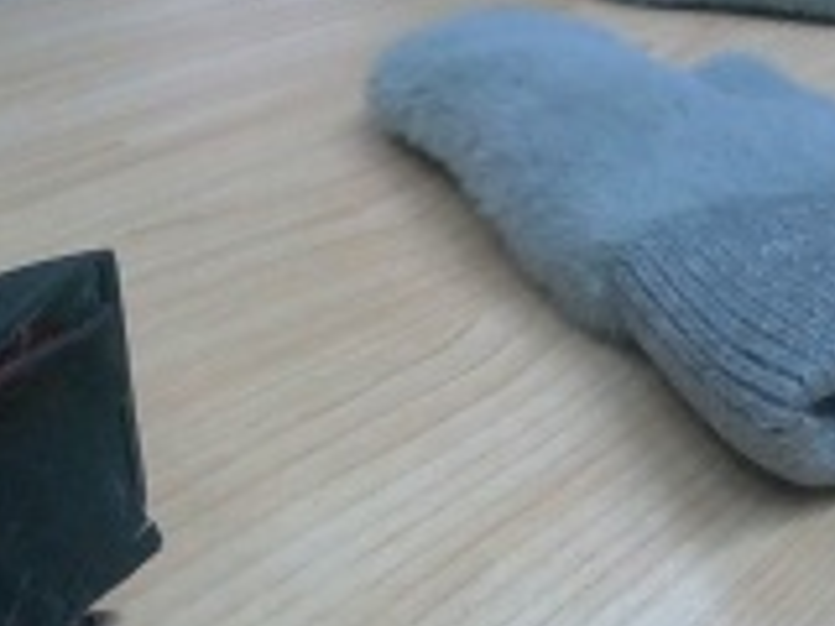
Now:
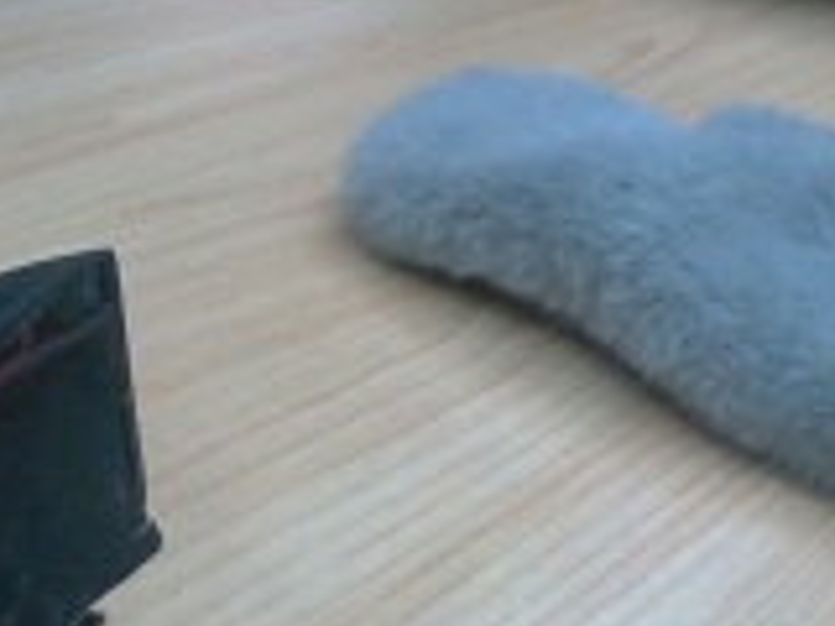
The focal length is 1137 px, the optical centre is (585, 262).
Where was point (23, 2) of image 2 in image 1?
[28, 32]
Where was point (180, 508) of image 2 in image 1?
[194, 519]
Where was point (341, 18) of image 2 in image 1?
[341, 34]
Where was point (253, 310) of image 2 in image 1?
[261, 324]
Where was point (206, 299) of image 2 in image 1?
[215, 315]
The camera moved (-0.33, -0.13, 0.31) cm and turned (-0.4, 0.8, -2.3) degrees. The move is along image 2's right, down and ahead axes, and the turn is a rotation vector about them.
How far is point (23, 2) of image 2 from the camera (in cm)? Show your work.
In image 1: (28, 32)
Lens distortion: small
With the camera's turn undone = (28, 32) rotated by (0.4, -0.8, 2.3) degrees = (17, -1)
Shift in x = 17 - 23 = -6 px, too small to triangulate
Depth ≈ 42.7 cm
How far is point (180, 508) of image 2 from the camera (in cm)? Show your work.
In image 1: (194, 519)
Lens distortion: small
With the camera's turn undone = (194, 519) rotated by (0.4, -0.8, 2.3) degrees = (167, 496)
Shift in x = 167 - 180 = -13 px
Pixels from centre = 167 - 585 = -418 px
Depth = (focal length · move right - pixels from centre · move ahead) / shift = (1137 · (-0.33) - (-418) · 0.31) / (-13) = (-375.21 - (-129.58)) / (-13) = -245.63 / (-13) = 18.9 cm
